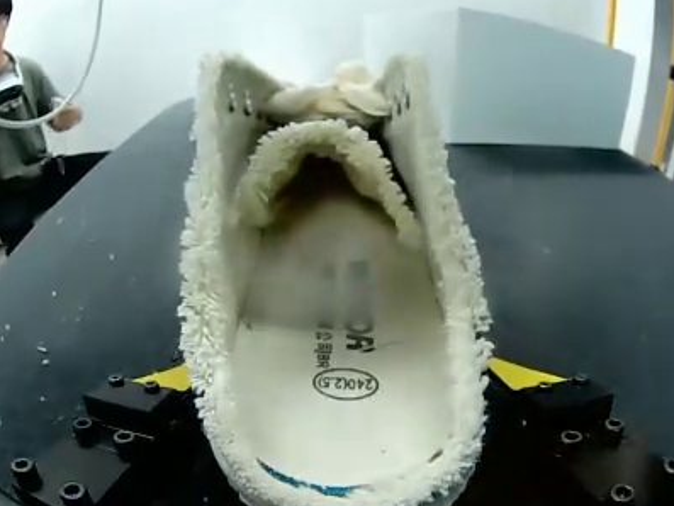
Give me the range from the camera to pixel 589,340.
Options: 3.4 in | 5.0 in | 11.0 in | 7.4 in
5.0 in

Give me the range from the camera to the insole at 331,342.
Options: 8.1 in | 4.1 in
4.1 in

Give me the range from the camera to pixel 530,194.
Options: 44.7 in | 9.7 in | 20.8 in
9.7 in

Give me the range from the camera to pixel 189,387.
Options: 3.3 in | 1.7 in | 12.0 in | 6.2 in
3.3 in

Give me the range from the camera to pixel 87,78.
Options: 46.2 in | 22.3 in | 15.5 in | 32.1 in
46.2 in

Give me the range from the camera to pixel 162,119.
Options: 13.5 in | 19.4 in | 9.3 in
19.4 in

